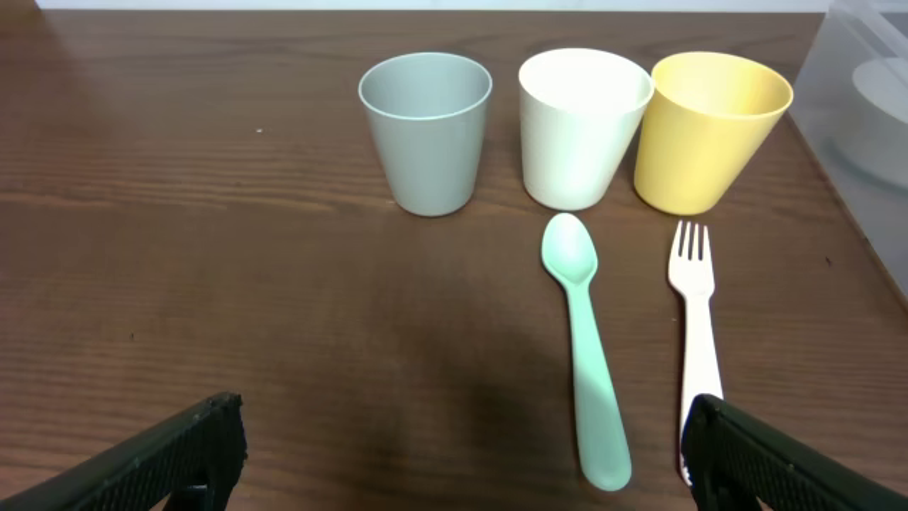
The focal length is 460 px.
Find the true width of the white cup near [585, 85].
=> 6.6cm
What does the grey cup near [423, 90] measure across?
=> 6.4cm
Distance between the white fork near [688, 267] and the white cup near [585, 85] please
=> 13.5cm
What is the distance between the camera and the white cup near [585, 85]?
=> 30.4cm
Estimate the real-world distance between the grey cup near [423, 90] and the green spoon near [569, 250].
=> 14.0cm
